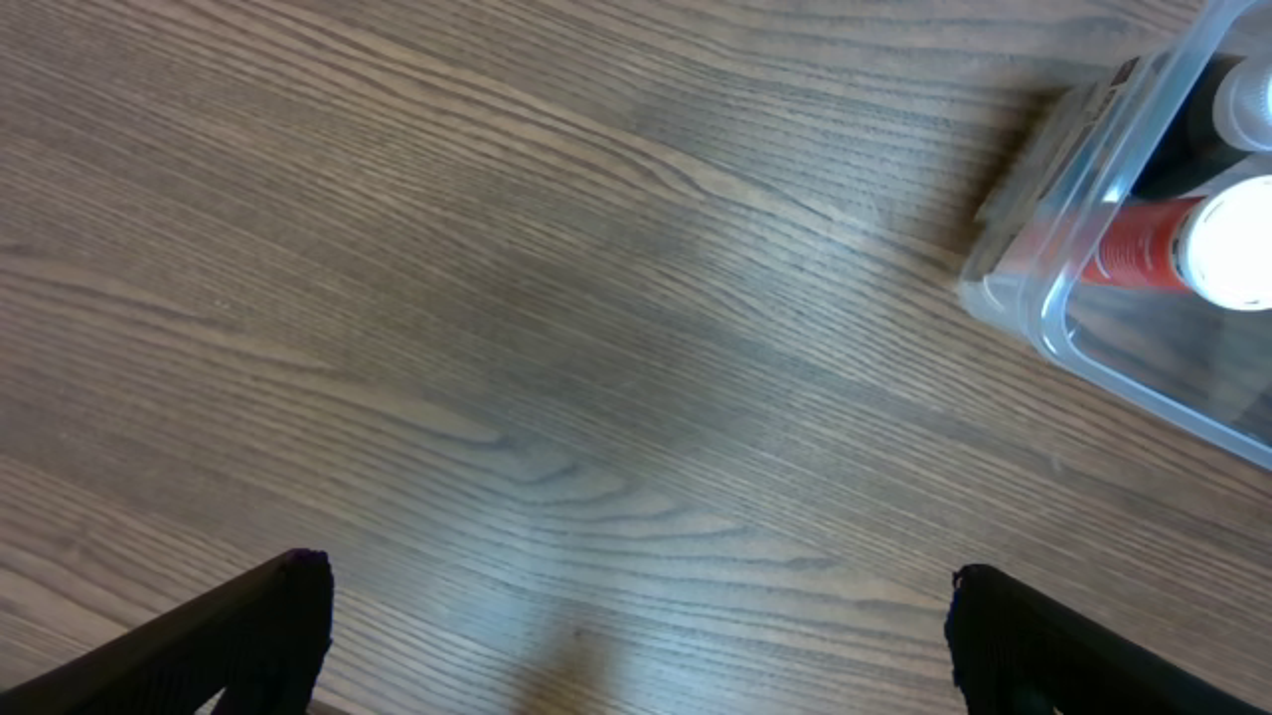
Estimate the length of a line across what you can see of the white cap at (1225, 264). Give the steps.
Physical size ≈ 2.9 cm
Edges: (1225, 191), (1225, 306)
Size in pixels = 306 - 191 = 115 px
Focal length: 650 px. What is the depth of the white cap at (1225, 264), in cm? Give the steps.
Depth = focal length × physical size / size in pixels = 650 × 2.9 / 115 = 16.4 cm
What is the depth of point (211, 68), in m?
0.31
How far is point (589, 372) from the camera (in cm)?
32.4
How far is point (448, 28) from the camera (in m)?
0.30
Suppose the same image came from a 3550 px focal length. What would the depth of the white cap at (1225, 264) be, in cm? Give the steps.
Depth = focal length × physical size / size in pixels = 3550 × 2.9 / 115 = 89.5 cm
